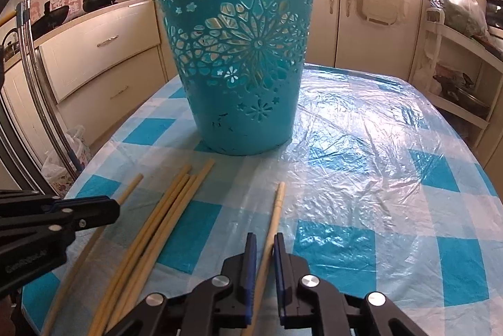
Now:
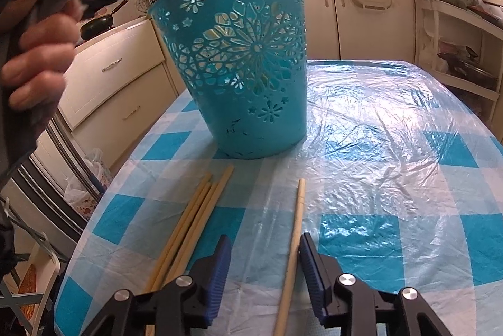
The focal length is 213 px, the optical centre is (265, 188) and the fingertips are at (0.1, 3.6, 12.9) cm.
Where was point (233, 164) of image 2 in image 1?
[214, 158]
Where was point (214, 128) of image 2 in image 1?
[199, 119]
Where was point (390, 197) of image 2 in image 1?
[368, 211]
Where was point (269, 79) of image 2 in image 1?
[264, 78]
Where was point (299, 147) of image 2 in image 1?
[282, 149]
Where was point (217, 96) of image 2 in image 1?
[208, 87]
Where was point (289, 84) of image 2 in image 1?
[283, 85]
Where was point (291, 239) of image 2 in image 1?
[265, 242]
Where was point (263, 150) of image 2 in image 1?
[247, 148]
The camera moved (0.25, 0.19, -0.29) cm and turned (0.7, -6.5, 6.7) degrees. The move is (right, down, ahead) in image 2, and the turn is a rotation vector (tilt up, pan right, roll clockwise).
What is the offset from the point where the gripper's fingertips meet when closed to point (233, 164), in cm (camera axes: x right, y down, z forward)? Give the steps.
Same point in image 1: (214, 158)
Lens distortion: small
Corrected for the turn = (214, 158) rotated by (-0.7, 6.5, -6.7) degrees = (236, 166)
Parallax in x = 236 − 233 = 3 px, too small to triangulate
Depth ≈ 19.6 cm
Right of the camera = (x − centre x) × depth / focal length = (233 − 265) × 19.6 / 213 = -2.9 cm
Down from the camera = (y − centre y) × depth / focal length = (164 − 188) × 19.6 / 213 = -2.2 cm
Offset = (right, down, depth) − fingertips = (-2.9, -2.2, 19.6) − (0.1, 3.6, 12.9) = (-3.0, -5.8, 6.7) cm
Between the fingers? no
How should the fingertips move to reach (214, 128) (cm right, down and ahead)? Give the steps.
Same point in image 1: (199, 119)
Lens distortion: small
Corrected for the turn = (199, 119) rotated by (-0.7, 6.5, -6.7) degrees = (218, 130)
Parallax in x = 218 − 214 = 4 px, too small to triangulate
Depth ≈ 18.3 cm
Right of the camera ≈ -4.6 cm
Down from the camera ≈ -5.4 cm
Offset = (right, down, depth) − fingertips = (-4.6, -5.4, 18.3) − (0.1, 3.6, 12.9) = (-4.7, -9.0, 5.4) cm
Between the fingers? no
